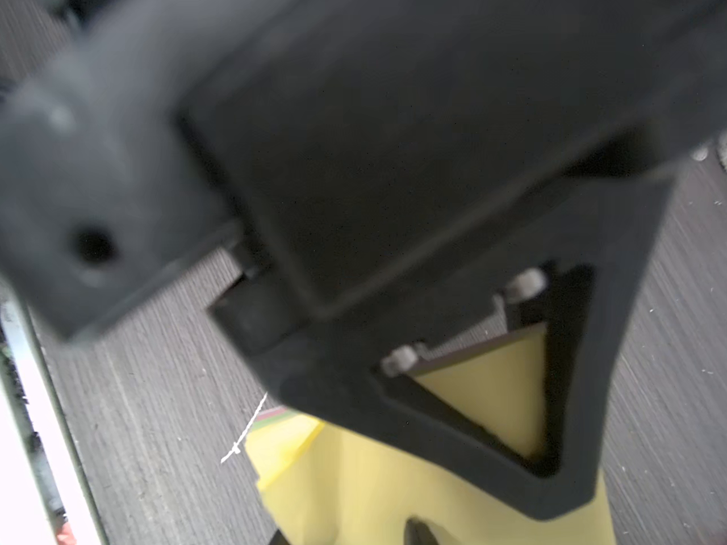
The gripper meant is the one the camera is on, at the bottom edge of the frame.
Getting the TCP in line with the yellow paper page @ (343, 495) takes 0.4 cm to the left and 1.5 cm up.
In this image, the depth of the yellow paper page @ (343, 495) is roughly 8.9 cm.
